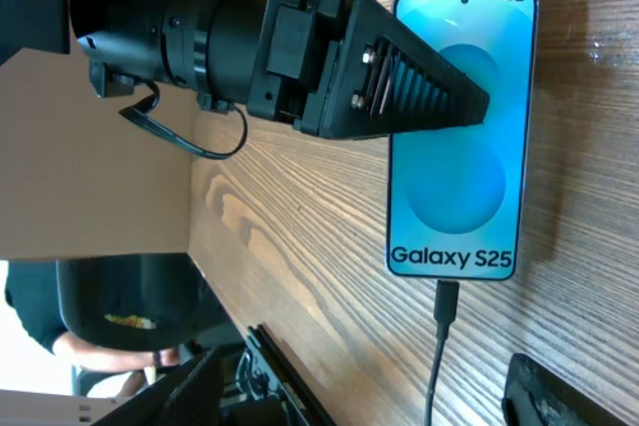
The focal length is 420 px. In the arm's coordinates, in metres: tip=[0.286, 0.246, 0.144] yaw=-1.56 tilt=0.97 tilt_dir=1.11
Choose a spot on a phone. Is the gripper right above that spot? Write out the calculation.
Phone: pixel (458, 165)
Where the gripper would land: (634, 288)
Offset right in the image ~ -0.066 m
Offset up in the image ~ 0.057 m
Image right, in the arm's axes = (cos(yaw), sin(yaw)) = (cos(-1.56), sin(-1.56)) = (0.011, -1.000)
Image up, in the arm's axes = (-sin(yaw), cos(yaw)) = (1.000, 0.011)
Move = offset right * image right + offset up * image up = -0.066 * (0.011, -1.000) + 0.057 * (1.000, 0.011) = (0.056, 0.067) m
Target = tip + move = (0.286, 0.246) + (0.056, 0.067) = (0.342, 0.313) m
Distance to move = sqrt(0.056**2 + 0.067**2) = 0.087 m
Lined up (within 0.02 m)? 0.087 >= 0.02, so no
